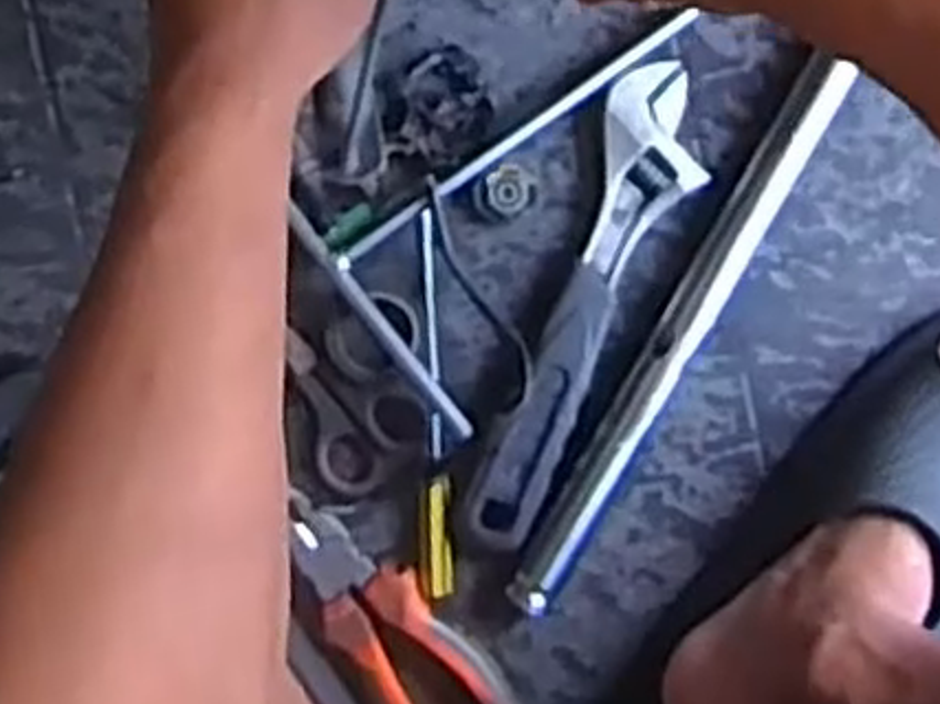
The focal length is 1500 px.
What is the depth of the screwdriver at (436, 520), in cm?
71.5
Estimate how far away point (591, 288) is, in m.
0.719
